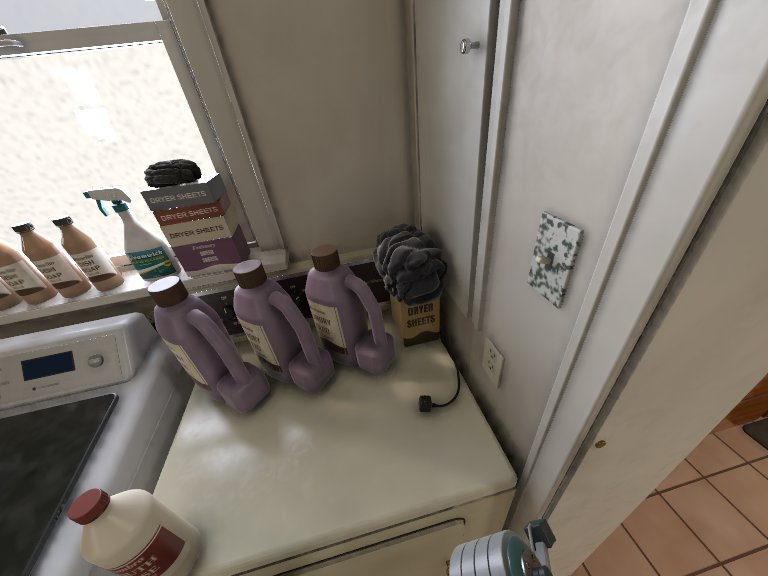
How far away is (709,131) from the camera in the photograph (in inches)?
7.96

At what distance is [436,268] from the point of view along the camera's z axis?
2.273ft

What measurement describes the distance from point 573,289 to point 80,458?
0.961m

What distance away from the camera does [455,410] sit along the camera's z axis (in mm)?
696

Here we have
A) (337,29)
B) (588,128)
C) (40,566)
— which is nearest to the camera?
(588,128)

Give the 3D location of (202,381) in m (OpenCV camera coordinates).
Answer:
(-0.450, 0.232, 0.729)

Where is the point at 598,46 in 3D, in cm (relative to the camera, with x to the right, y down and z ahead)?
(20.3, -22.8, 27.8)

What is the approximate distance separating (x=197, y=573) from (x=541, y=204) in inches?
31.79

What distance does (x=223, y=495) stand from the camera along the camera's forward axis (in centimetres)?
59.7

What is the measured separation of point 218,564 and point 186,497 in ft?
0.517

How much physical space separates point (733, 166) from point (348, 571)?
84.4 cm

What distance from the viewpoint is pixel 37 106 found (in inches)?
71.88

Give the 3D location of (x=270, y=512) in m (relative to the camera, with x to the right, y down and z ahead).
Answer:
(-0.217, 0.430, 0.564)

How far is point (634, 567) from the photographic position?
987 millimetres

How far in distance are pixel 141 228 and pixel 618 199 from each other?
1039 mm

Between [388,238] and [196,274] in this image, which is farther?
[196,274]

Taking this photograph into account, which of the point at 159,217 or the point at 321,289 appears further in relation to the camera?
the point at 159,217

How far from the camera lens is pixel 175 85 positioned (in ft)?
6.267

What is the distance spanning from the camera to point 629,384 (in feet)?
1.081

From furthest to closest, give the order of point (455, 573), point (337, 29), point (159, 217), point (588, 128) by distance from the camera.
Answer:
point (159, 217) → point (337, 29) → point (588, 128) → point (455, 573)

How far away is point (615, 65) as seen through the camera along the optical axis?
267 millimetres

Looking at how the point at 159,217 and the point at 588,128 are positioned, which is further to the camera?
the point at 159,217

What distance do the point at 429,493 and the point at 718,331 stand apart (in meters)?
0.504
